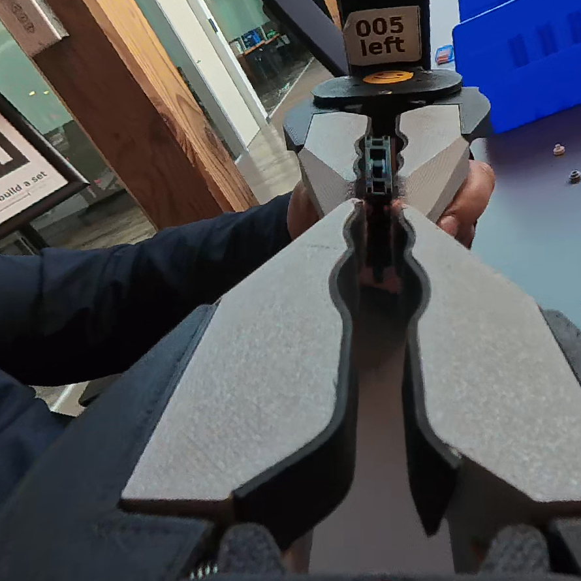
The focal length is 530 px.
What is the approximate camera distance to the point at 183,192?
1.17 meters

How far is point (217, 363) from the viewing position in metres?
0.09

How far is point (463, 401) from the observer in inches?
2.96

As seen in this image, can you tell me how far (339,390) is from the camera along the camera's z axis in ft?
0.26

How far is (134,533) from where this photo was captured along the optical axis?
0.219 feet

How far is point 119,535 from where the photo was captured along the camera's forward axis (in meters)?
0.07
